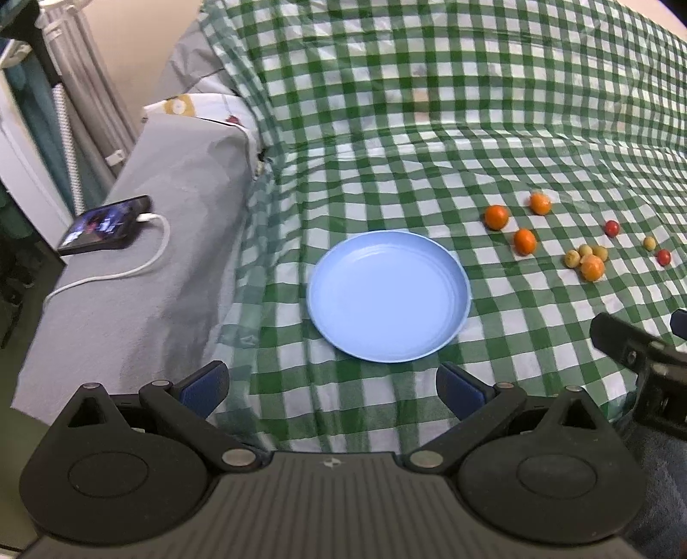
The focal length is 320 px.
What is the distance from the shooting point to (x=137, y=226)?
30.3cm

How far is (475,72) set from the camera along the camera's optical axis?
524mm

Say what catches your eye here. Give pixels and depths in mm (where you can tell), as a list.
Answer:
- white charging cable (119,276)
- empty light blue plate (389,296): 391 mm
- phone (106,224): 306 mm
- green checked cloth (430,128): 613 mm

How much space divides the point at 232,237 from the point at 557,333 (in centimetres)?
47.6

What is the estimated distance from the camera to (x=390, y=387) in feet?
1.06

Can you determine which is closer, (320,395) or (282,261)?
(320,395)

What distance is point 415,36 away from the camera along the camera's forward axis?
48.1 cm

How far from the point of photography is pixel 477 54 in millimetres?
493

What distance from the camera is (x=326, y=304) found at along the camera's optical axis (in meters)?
0.39

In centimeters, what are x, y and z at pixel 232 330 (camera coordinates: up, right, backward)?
(-5.0, -11.8, -35.7)

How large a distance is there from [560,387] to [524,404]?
294mm

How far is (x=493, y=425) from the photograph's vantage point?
2.70 inches

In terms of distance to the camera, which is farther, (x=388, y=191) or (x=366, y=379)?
(x=388, y=191)

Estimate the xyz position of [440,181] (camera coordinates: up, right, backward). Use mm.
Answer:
(183, 185, -515)

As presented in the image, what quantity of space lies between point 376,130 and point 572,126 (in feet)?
1.68

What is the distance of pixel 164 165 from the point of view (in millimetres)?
391

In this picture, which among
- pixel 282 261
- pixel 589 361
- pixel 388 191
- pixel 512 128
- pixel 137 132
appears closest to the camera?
pixel 589 361

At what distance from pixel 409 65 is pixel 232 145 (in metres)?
0.39
